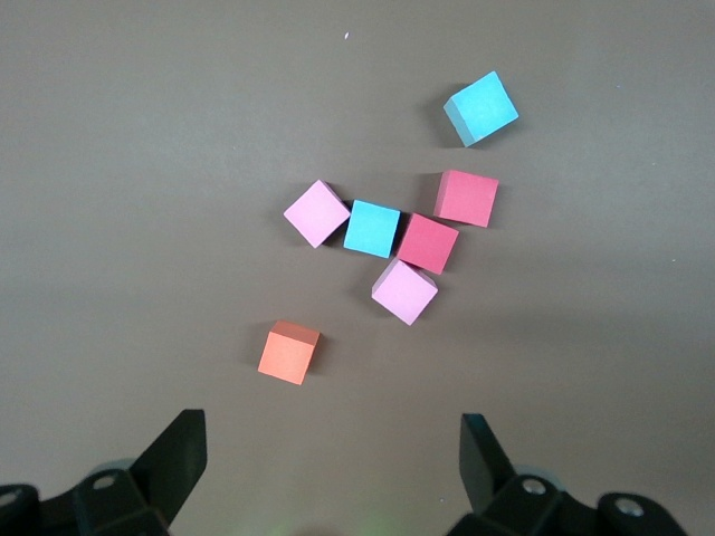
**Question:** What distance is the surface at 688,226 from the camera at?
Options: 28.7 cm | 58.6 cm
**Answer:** 58.6 cm

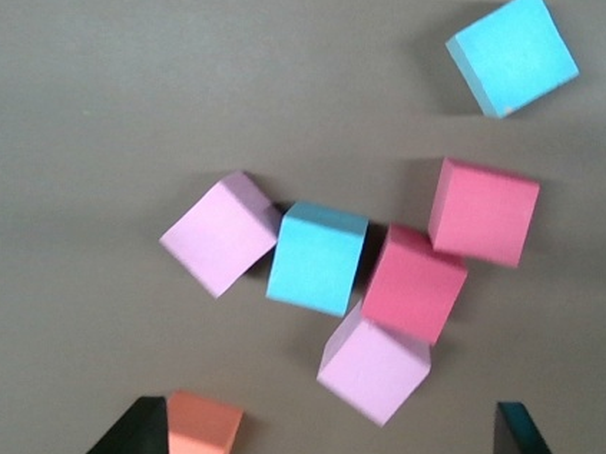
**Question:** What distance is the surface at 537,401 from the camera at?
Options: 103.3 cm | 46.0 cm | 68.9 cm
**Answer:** 46.0 cm

